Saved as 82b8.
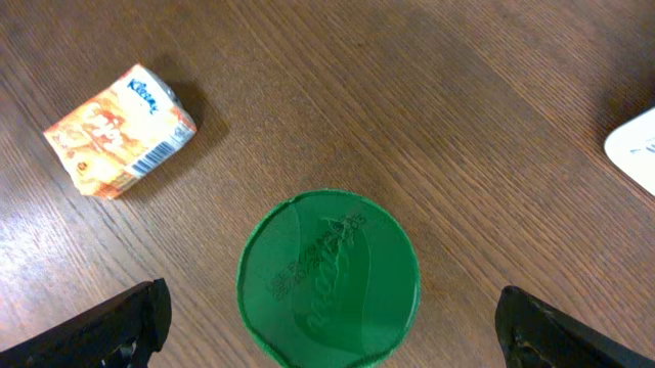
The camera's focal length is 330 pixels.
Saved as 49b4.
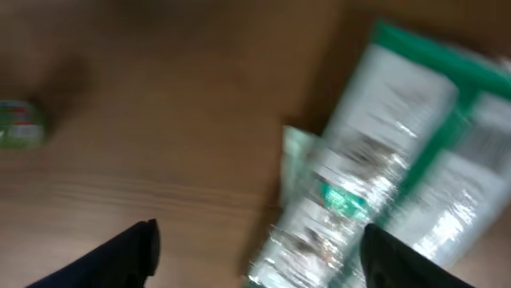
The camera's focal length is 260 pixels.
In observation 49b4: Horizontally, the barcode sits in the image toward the right.
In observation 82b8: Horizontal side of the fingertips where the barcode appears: left
